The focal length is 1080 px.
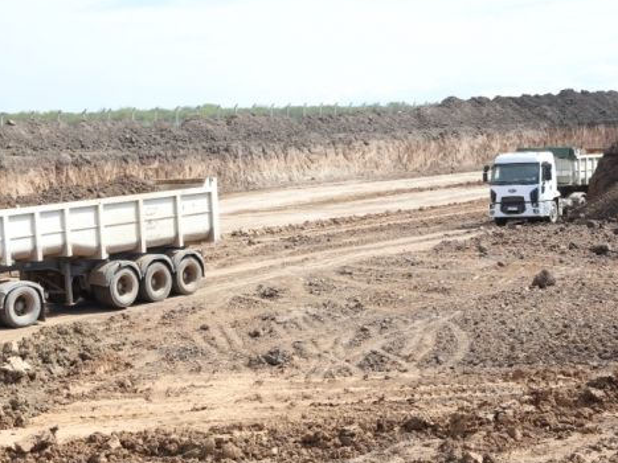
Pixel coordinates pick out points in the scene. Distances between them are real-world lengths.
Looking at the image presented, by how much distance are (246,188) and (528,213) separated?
20.2 meters

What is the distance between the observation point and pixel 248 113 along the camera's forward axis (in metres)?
59.6

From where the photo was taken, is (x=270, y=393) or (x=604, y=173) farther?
(x=604, y=173)

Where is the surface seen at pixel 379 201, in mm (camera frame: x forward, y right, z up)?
(42213, 2714, 1146)

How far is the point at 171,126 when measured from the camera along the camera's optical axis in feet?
174

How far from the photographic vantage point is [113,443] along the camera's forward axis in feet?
41.4

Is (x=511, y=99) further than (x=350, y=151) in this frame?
Yes

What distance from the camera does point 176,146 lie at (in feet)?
163

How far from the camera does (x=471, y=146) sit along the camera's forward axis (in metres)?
66.8

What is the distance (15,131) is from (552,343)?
109ft

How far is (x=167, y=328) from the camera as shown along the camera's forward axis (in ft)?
61.8

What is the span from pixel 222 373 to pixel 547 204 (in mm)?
17938

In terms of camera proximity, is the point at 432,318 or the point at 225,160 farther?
the point at 225,160

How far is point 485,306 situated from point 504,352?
322 centimetres

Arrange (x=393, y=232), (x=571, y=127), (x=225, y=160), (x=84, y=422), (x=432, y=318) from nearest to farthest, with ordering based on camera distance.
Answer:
(x=84, y=422) < (x=432, y=318) < (x=393, y=232) < (x=225, y=160) < (x=571, y=127)

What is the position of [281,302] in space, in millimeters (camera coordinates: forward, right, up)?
(20832, -540, -1373)

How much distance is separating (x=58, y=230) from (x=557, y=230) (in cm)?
1481

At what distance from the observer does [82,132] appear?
4801cm

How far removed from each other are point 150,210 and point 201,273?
2.03 meters

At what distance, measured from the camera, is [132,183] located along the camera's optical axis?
982 inches

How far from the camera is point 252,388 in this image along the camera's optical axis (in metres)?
15.2

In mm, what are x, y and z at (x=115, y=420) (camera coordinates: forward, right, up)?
(13793, -2511, -2450)

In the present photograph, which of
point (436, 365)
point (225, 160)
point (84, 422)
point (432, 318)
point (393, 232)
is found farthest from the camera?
point (225, 160)
